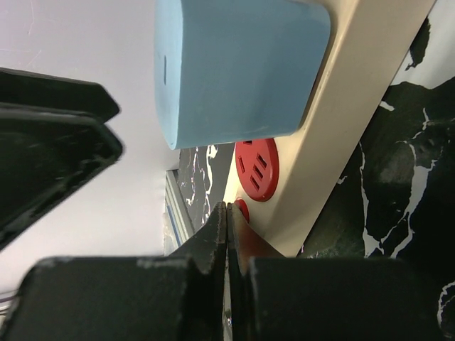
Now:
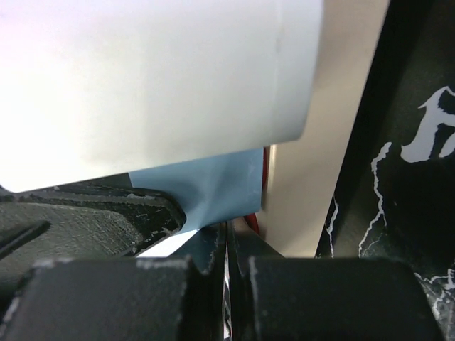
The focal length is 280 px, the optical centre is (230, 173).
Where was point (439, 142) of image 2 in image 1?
out of view
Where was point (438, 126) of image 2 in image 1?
out of view
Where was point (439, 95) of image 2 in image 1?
out of view
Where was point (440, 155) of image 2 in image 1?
out of view
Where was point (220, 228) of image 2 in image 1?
on the gripper
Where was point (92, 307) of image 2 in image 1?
on the gripper
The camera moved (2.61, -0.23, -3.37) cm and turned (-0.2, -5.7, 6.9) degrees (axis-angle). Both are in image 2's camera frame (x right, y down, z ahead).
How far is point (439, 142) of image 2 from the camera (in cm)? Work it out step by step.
Same point in image 1: out of view, so can't triangulate
Depth by eye ≈ 7.4 cm
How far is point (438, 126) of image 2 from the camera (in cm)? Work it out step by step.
Same point in image 1: out of view, so can't triangulate
Depth by eye ≈ 7.3 cm
